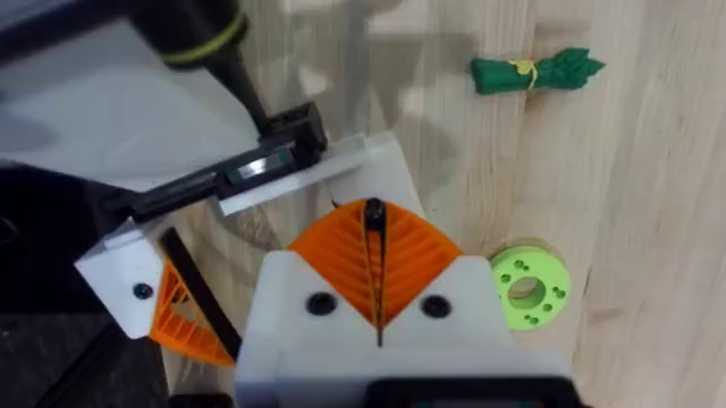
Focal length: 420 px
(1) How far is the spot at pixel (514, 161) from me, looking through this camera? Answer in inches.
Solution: approximately 15.2 in
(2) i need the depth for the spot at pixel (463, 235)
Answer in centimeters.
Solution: approximately 40.8 cm
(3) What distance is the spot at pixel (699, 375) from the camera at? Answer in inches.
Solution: approximately 18.8 in
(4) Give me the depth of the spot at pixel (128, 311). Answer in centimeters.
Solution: approximately 21.7 cm
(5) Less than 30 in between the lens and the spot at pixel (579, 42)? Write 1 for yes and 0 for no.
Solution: 1
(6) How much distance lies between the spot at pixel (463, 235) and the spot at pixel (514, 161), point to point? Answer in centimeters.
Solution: approximately 8.5 cm
